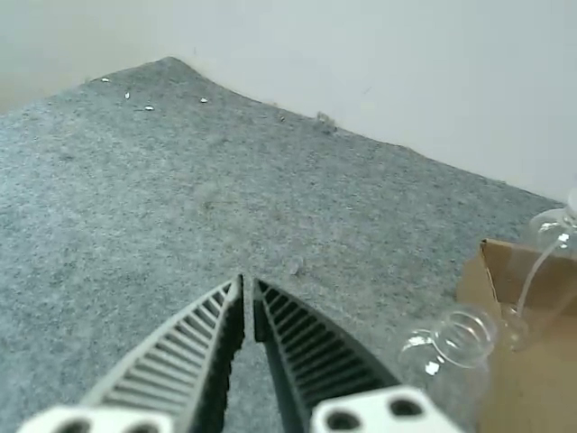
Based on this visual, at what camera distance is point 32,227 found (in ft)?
1.23

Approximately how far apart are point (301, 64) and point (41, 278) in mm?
422

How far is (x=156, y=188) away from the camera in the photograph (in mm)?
439

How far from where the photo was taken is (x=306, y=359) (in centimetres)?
9.3

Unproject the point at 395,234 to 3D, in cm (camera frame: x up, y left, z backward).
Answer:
(-1.7, -11.3, -42.3)

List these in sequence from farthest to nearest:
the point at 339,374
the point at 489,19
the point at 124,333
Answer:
the point at 489,19, the point at 124,333, the point at 339,374

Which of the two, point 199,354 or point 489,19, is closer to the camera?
point 199,354

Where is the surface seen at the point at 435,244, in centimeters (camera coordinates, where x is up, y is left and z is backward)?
(-2.6, -15.2, -41.9)

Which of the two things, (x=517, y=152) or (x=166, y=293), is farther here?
(x=517, y=152)

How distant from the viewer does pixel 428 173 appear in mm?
511

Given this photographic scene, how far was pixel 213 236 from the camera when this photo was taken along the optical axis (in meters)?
0.40

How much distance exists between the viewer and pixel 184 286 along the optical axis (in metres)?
0.35

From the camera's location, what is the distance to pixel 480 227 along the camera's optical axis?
1.475 feet

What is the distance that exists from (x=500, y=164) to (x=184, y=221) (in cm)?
39.8

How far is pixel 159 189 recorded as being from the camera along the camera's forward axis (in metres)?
0.44

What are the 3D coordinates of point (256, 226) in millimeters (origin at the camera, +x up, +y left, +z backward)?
(-8, 31, -414)

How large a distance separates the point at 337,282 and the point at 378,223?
0.320ft

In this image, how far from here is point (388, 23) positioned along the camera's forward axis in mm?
494

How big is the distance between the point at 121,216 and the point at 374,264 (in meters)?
0.25

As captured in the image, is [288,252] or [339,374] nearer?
[339,374]

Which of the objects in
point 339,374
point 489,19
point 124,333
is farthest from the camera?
point 489,19

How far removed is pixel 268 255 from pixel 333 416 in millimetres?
315

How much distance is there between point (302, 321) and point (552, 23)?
0.47 metres
